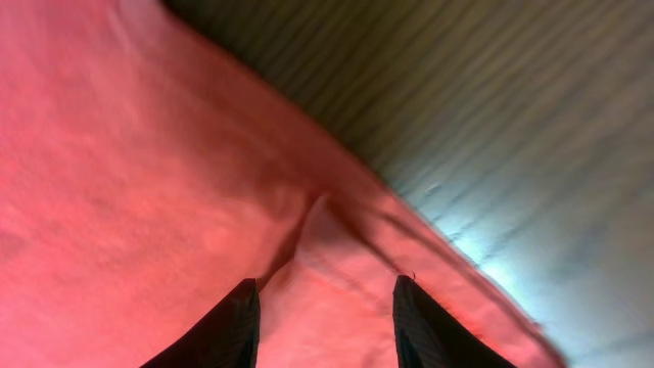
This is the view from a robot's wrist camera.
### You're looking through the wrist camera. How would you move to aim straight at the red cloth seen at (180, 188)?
Left: 2.1 inches, up: 0.7 inches.

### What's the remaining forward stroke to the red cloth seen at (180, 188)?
1.5 inches.

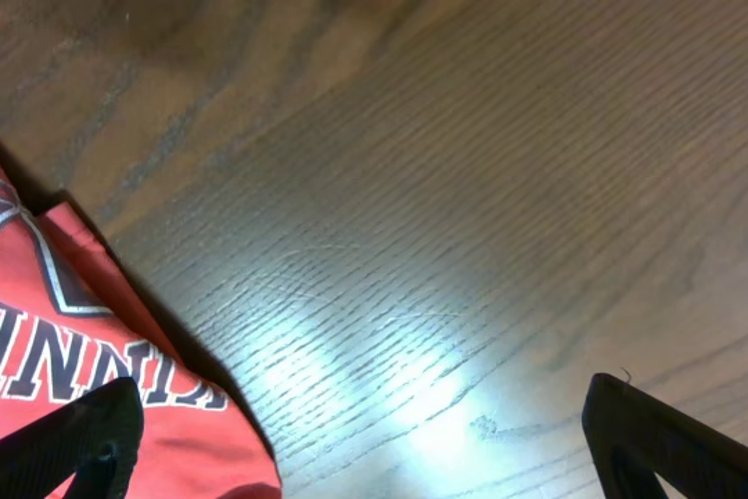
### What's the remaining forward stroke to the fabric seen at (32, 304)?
3.0 inches.

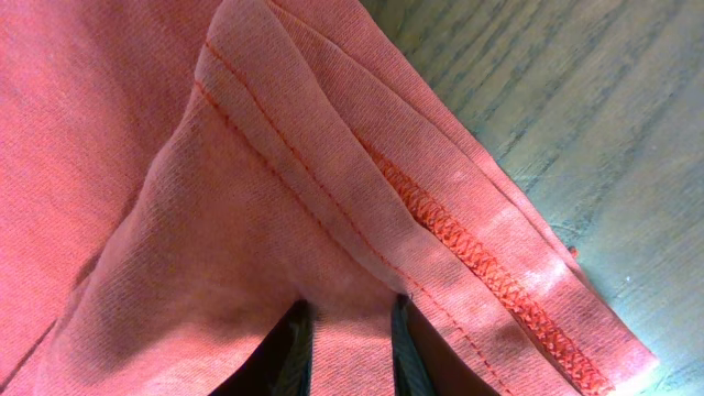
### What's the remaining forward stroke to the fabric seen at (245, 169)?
0.4 inches.

